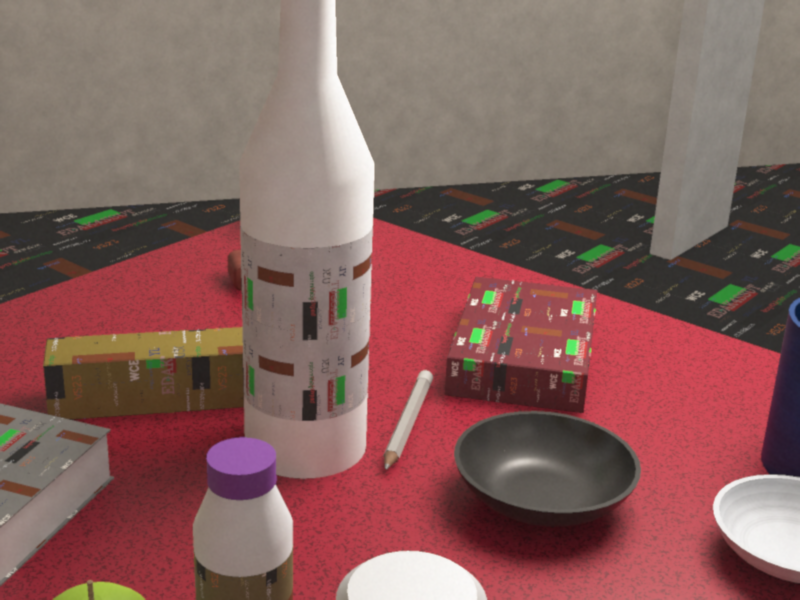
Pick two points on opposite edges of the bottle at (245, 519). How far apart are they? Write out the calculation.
Real size ≈ 4.2 cm
Edge pixels: (195, 519), (291, 519)
Size in the image = 291 - 195 = 96 px
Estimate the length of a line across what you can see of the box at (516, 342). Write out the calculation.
Real size ≈ 9.4 cm
Edge pixels: (455, 335), (590, 351)
Size in the image = sqrt((590 - 455)^2 + (351 - 335)^2) = 136 px
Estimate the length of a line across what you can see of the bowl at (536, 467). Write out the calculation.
Real size ≈ 10.6 cm
Edge pixels: (455, 461), (639, 476)
Size in the image = sqrt((639 - 455)^2 + (476 - 461)^2) = 185 px
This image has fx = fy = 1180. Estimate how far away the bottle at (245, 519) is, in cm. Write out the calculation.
Depth = focal length * real size / size in the image = 1180 * 4.2 / 96 = 51.6 cm
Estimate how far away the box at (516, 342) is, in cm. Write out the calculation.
Depth = focal length * real size / size in the image = 1180 * 9.4 / 136 = 81.6 cm
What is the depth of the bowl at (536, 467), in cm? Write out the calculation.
Depth = focal length * real size / size in the image = 1180 * 10.6 / 185 = 67.6 cm
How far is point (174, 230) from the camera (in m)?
3.03
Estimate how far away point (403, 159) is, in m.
3.36
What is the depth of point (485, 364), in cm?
79.3
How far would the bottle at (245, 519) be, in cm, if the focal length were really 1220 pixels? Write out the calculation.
Depth = focal length * real size / size in the image = 1220 * 4.2 / 96 = 53.4 cm
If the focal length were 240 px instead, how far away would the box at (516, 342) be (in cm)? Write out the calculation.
Depth = focal length * real size / size in the image = 240 * 9.4 / 136 = 16.6 cm
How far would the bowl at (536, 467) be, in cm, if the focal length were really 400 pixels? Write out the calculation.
Depth = focal length * real size / size in the image = 400 * 10.6 / 185 = 22.9 cm
